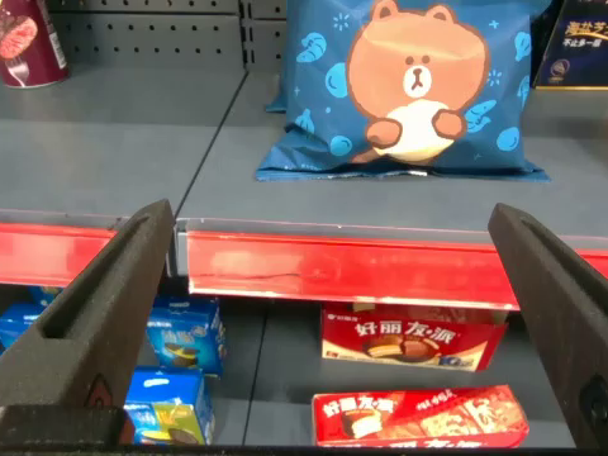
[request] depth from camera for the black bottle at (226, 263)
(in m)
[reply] I'd need a view that shows the black bottle, and this one doesn't.
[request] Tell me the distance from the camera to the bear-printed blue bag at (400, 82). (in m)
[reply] About 0.261 metres from the camera.
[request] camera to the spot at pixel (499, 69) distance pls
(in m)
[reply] The spot at pixel (499, 69) sits about 0.266 metres away.
